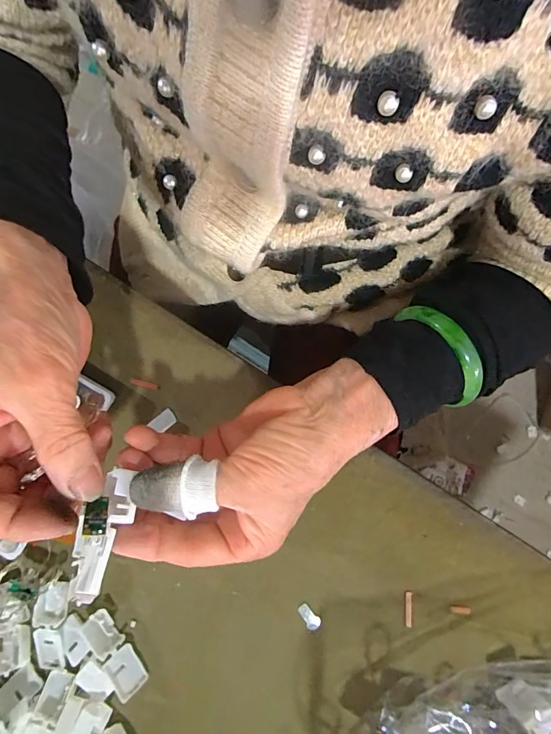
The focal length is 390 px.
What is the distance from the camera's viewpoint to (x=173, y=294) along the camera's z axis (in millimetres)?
391

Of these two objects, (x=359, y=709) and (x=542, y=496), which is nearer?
(x=359, y=709)

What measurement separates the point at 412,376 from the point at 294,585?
0.529ft

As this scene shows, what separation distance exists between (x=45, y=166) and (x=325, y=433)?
8.96 inches

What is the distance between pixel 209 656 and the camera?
0.26m

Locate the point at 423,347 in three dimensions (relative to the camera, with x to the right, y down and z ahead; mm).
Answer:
(88, -12, 229)

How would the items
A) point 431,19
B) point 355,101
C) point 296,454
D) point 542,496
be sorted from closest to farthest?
point 431,19
point 355,101
point 296,454
point 542,496

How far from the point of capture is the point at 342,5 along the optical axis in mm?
129

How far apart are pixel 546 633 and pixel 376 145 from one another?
309mm

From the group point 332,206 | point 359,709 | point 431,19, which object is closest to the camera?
point 431,19

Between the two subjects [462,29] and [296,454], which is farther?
[296,454]

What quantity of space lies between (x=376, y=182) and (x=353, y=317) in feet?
0.48

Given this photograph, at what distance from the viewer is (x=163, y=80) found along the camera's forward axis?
16.9 cm

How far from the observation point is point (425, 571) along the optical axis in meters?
0.26

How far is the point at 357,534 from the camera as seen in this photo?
0.856 feet

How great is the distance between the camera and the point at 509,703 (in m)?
0.23

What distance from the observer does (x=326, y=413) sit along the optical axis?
21.1cm

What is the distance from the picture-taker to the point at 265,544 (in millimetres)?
205

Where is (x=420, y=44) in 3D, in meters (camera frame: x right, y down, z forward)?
(0.048, -0.107, 0.129)

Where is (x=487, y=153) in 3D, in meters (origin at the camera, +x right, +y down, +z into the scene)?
(0.091, -0.091, 0.166)

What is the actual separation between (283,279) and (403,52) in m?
0.18

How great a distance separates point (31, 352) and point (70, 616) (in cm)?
20.5

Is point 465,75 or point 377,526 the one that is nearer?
point 465,75
